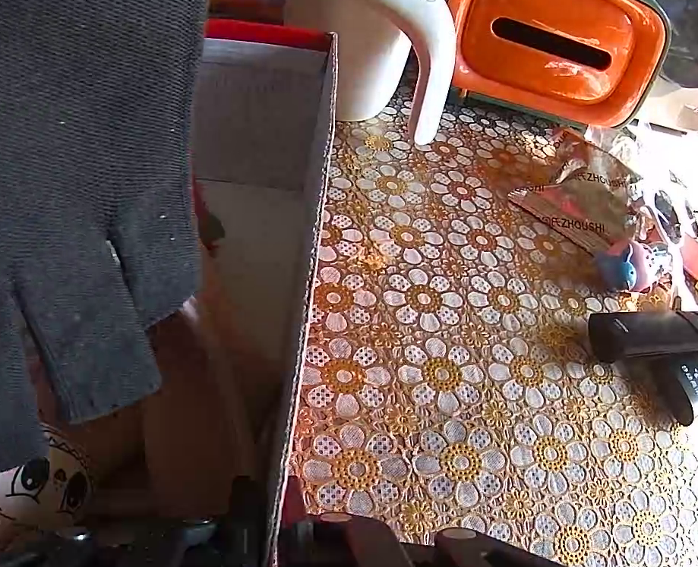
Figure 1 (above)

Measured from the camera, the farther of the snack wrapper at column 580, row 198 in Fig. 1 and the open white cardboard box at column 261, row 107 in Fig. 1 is the snack wrapper.
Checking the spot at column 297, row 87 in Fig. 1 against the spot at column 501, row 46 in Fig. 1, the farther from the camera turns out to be the spot at column 501, row 46 in Fig. 1.
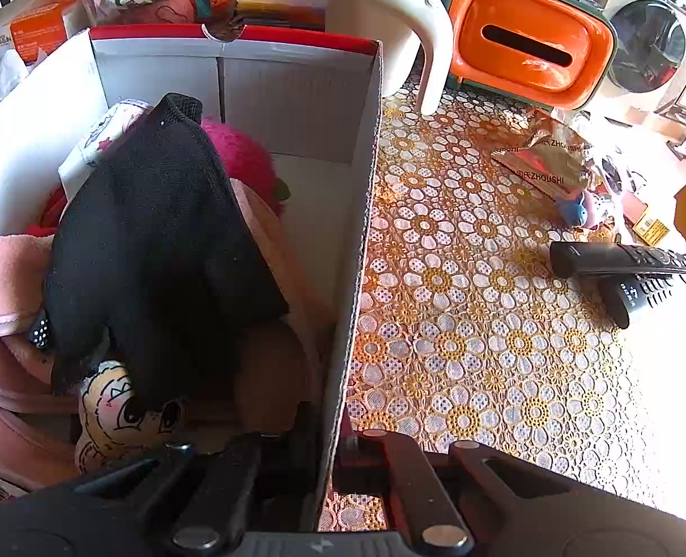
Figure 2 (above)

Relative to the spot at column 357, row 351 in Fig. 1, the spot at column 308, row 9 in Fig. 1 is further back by 6.4 cm.
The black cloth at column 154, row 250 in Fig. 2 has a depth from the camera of 15.4 cm.
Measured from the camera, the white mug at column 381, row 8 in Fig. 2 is 28.4 cm away.
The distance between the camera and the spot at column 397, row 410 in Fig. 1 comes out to 25.2 cm.
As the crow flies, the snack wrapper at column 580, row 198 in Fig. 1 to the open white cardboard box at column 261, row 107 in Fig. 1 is 21.1 cm.
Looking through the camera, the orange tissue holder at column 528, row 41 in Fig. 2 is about 34.1 cm away.
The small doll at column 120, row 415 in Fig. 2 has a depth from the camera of 14.2 cm.
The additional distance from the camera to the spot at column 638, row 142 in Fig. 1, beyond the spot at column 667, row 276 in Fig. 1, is 7.9 cm.
